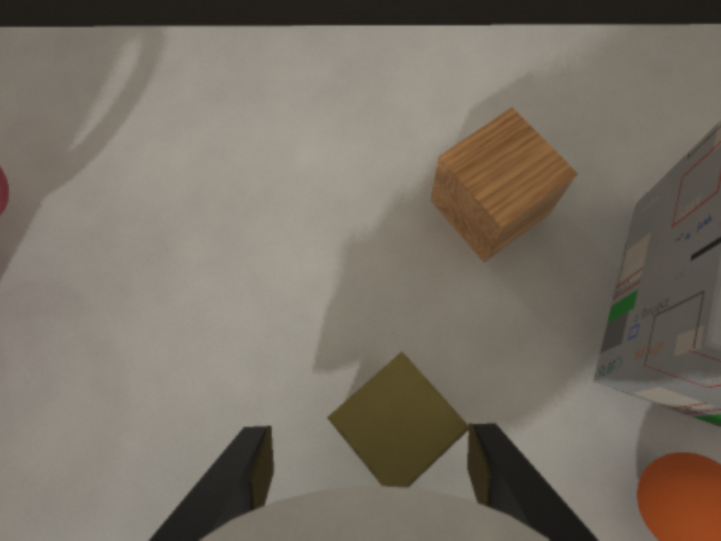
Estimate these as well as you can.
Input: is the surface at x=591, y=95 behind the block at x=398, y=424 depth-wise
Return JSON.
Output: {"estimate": true}
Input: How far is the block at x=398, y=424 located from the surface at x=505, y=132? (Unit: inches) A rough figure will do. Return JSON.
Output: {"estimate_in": 4}
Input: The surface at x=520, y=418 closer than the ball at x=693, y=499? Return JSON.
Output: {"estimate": false}
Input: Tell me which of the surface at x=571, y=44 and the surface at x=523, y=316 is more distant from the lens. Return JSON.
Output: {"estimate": "surface at x=571, y=44"}
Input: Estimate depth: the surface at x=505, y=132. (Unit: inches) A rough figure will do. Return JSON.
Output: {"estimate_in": 7}
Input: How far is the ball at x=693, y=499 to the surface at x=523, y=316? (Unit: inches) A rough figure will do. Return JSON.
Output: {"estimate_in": 3}
